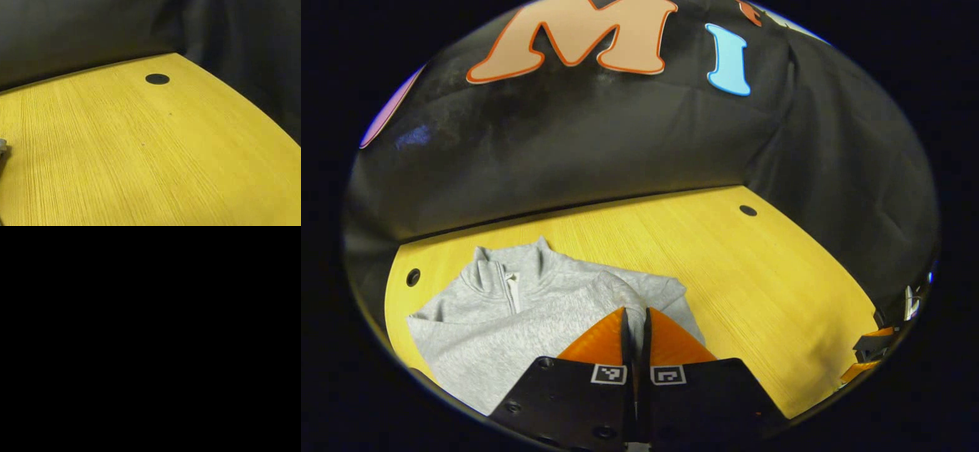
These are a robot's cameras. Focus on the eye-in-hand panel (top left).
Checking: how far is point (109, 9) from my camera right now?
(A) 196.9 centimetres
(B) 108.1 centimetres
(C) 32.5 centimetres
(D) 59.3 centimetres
D
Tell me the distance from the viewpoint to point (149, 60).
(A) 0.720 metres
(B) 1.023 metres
A
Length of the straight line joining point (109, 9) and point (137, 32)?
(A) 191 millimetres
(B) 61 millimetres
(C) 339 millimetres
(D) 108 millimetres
D
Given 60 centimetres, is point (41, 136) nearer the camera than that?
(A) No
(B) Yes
B
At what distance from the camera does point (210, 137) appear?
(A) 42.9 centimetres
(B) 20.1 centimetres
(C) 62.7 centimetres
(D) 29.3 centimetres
A
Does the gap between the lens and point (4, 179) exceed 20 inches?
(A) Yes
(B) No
B
